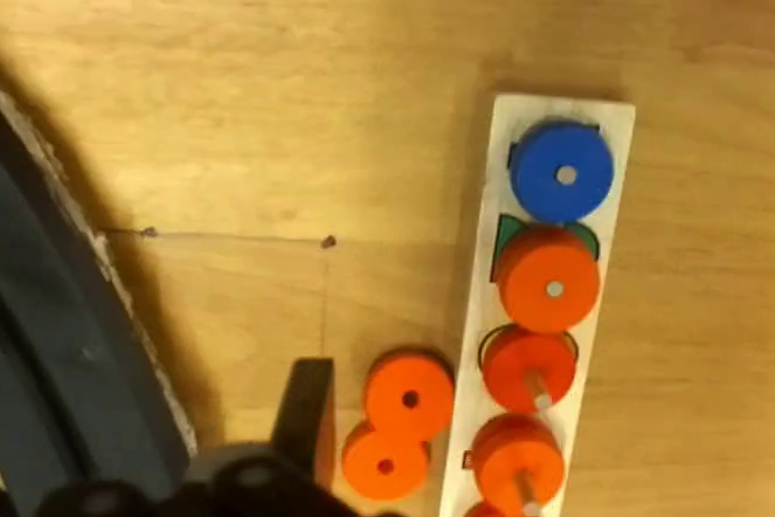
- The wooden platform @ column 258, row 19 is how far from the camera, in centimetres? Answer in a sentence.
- The wooden platform @ column 258, row 19 lies at roughly 30.4 cm from the camera.
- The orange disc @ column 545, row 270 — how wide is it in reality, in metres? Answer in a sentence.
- The real-world width of the orange disc @ column 545, row 270 is close to 0.038 m.
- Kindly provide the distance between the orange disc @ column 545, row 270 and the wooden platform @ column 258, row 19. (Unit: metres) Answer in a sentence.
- A string stretched from the orange disc @ column 545, row 270 to the wooden platform @ column 258, row 19 would measure 0.136 m.
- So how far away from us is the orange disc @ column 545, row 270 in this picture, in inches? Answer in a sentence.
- From the viewpoint of this photo, the orange disc @ column 545, row 270 is 12.3 in away.
